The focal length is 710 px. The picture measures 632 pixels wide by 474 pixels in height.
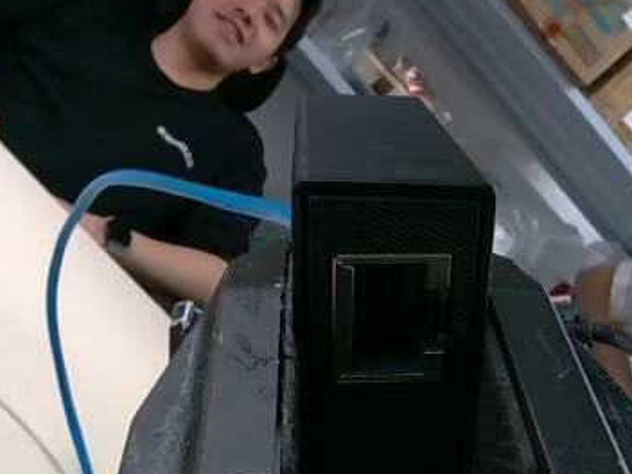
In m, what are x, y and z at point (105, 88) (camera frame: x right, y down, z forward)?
(-0.292, -0.205, 0.965)

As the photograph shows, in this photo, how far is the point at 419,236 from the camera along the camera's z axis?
0.229 ft

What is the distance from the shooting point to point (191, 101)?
103.5cm

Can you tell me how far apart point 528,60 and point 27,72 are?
922 mm

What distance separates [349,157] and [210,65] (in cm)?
99.9

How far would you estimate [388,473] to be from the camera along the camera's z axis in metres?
0.076

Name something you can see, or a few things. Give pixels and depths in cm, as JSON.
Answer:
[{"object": "seated person", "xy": [171, 87], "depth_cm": 101.8}, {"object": "box", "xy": [388, 182], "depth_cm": 6.9}]

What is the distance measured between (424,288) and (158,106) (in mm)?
979

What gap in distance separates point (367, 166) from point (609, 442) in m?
0.034

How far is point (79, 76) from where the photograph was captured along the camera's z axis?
952 millimetres

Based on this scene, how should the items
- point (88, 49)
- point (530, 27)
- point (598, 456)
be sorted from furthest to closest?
1. point (530, 27)
2. point (88, 49)
3. point (598, 456)

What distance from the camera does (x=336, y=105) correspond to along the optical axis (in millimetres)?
99

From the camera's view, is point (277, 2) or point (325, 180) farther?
point (277, 2)

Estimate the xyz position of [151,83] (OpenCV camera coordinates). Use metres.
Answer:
(-0.235, -0.220, 1.000)

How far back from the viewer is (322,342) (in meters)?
0.074

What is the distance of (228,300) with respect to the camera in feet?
0.257

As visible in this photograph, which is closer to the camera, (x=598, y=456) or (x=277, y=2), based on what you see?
(x=598, y=456)

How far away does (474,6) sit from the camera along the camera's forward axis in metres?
1.389
